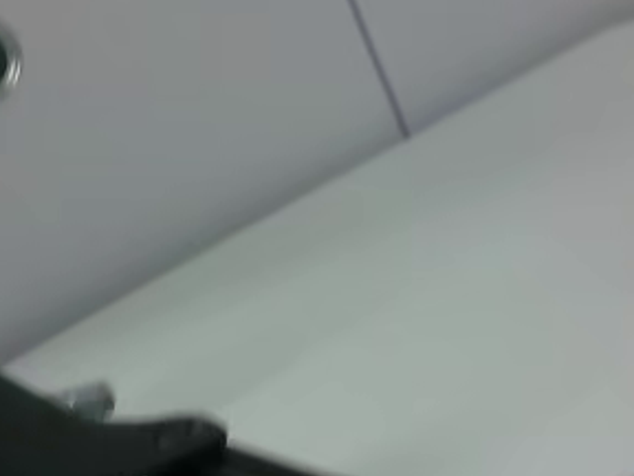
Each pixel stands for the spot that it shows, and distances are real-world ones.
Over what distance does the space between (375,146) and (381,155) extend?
2.2cm

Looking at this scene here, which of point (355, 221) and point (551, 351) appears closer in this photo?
point (551, 351)

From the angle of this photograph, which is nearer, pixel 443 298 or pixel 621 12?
pixel 443 298

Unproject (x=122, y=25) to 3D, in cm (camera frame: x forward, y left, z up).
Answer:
(80.3, 11.7, 12.7)

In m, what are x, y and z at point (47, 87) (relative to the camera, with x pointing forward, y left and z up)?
(0.798, 0.161, 0.090)

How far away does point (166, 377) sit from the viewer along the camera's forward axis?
2.222 ft

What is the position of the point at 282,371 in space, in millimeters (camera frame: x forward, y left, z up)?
(626, 16, -63)

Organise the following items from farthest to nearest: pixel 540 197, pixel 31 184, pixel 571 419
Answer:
pixel 31 184 > pixel 540 197 > pixel 571 419

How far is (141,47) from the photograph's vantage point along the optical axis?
81.1 centimetres

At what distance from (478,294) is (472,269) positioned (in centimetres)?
2.9

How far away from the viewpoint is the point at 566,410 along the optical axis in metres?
0.492

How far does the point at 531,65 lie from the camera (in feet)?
2.926

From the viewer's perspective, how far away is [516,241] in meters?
0.646

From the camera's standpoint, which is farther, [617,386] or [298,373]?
[298,373]

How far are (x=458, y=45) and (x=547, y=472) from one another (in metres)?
0.462

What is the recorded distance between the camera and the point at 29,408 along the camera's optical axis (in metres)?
0.338

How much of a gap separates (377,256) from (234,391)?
0.396ft

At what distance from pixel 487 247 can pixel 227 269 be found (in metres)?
0.191

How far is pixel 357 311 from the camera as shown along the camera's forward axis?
649mm

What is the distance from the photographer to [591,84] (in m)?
0.797

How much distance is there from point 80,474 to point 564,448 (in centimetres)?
21.7

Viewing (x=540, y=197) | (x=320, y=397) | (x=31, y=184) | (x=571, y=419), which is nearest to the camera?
(x=571, y=419)

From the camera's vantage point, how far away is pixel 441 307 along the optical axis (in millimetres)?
615
